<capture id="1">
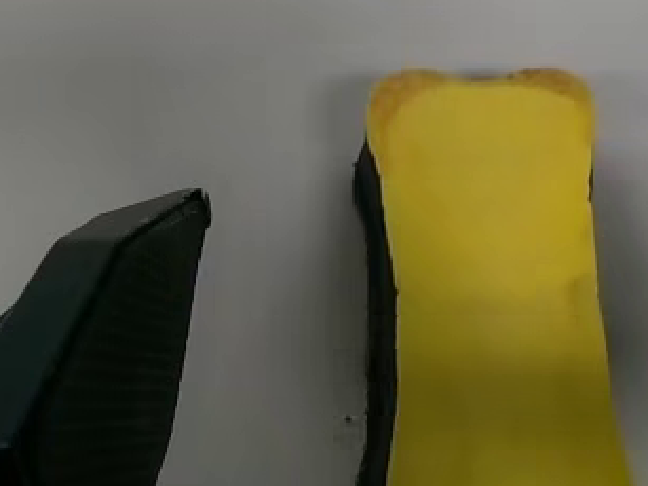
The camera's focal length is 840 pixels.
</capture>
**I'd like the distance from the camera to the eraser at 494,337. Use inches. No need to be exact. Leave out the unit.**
4

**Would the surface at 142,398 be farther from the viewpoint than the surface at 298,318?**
no

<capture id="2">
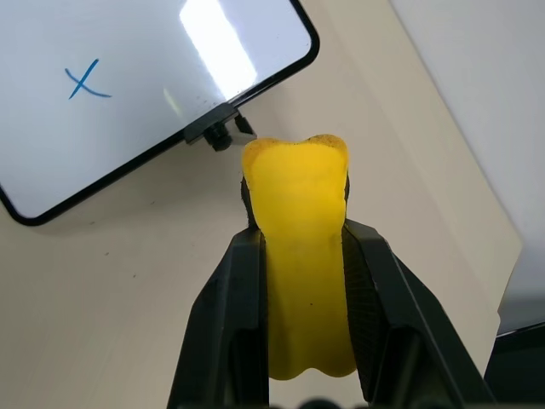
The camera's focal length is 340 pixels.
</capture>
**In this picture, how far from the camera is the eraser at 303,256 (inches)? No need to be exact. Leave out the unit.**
3

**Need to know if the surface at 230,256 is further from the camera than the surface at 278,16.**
no

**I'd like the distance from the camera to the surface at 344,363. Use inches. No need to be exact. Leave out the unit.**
3

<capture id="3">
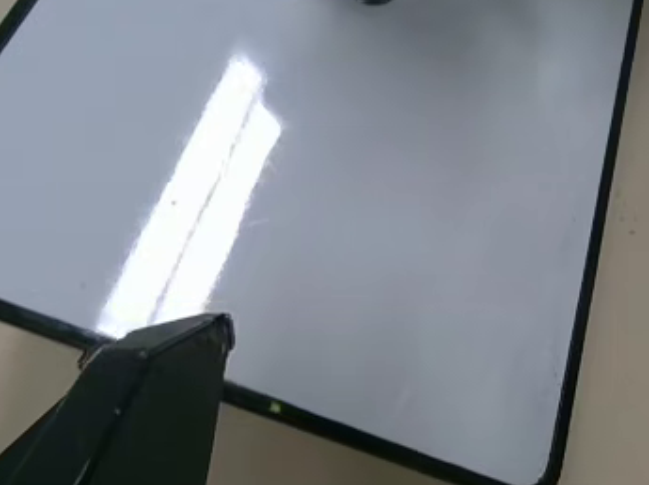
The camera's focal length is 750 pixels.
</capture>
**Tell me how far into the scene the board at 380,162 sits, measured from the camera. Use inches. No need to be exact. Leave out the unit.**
8

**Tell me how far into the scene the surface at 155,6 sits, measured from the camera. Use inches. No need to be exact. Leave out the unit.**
7

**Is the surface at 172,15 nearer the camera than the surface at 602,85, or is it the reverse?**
surface at 172,15

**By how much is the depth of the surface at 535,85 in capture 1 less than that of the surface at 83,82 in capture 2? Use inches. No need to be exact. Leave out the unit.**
2

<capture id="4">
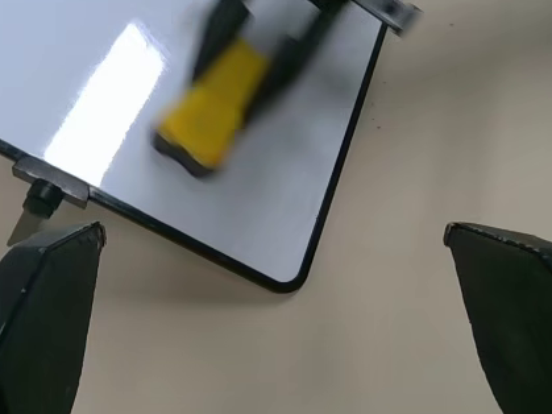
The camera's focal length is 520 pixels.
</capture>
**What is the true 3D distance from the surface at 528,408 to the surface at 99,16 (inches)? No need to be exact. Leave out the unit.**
8

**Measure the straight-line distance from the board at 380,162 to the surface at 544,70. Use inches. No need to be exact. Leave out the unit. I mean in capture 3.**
3

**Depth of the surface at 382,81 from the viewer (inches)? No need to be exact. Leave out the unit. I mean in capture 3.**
8

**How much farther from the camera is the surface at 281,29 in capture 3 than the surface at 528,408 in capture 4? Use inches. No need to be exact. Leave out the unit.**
5

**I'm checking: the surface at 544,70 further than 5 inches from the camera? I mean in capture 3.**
yes

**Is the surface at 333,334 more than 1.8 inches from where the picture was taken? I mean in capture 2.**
yes

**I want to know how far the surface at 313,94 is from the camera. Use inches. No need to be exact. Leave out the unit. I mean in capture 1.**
6

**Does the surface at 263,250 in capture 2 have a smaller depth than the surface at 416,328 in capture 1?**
yes

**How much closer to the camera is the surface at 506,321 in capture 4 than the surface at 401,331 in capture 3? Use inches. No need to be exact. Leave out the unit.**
4

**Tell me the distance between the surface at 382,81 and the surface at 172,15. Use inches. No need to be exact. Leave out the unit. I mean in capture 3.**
2

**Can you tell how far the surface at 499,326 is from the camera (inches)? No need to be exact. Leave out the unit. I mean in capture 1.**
4

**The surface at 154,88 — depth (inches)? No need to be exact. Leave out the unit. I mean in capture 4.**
8

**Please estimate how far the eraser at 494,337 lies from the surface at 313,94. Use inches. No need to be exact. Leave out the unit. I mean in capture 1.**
2

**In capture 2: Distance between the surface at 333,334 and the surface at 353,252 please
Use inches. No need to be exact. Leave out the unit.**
1

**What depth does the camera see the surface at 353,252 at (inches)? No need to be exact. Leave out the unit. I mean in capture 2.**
3

